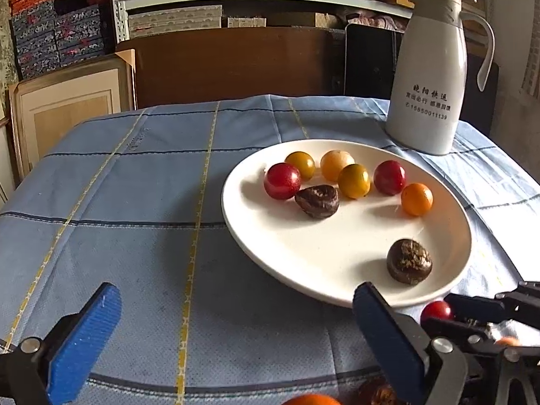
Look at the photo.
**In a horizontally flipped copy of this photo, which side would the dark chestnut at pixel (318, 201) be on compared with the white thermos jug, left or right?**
Right.

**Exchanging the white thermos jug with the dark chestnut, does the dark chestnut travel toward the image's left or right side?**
Right.

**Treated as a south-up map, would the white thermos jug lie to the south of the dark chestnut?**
Yes.

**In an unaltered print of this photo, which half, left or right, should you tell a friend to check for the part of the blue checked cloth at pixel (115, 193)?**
Left.

